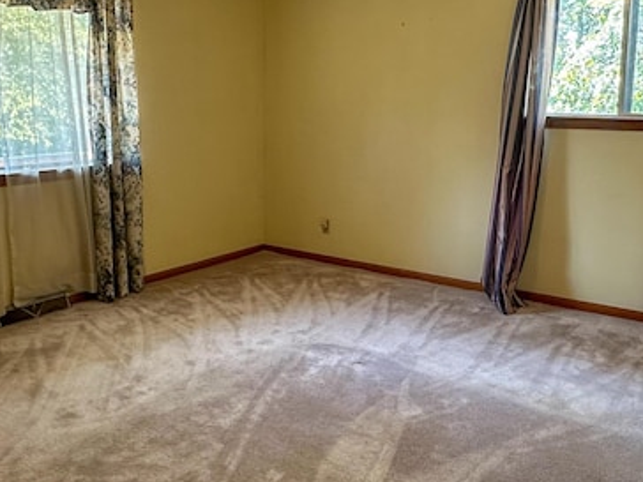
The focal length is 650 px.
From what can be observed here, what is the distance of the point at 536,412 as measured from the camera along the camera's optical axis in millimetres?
2871

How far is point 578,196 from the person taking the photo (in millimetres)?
4029

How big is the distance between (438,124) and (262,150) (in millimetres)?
1664

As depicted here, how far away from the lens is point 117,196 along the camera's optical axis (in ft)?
13.8

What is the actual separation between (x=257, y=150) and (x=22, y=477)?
11.6ft

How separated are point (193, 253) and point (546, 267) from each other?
8.42 feet

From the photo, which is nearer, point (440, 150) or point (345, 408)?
point (345, 408)

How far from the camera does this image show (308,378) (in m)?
3.18

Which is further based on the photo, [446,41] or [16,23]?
[446,41]

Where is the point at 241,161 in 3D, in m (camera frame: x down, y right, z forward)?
(-0.66, -0.67, 5.32)

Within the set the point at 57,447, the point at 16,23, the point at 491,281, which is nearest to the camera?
the point at 57,447

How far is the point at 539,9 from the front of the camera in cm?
386

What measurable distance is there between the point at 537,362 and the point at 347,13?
9.36 feet

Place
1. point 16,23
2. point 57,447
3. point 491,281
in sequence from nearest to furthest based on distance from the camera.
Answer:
point 57,447 → point 16,23 → point 491,281

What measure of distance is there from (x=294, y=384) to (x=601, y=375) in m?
1.50

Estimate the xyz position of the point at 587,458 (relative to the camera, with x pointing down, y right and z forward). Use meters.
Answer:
(0.81, 1.00, 2.54)

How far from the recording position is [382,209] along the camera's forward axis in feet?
16.1

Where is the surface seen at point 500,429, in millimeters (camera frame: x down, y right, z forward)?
(761, 728, 2725)

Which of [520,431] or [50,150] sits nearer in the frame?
[520,431]

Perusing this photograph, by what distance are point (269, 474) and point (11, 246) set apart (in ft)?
7.56

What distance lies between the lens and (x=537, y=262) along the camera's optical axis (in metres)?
4.26

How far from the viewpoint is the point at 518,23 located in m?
3.92

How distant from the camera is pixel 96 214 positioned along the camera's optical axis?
13.5 feet
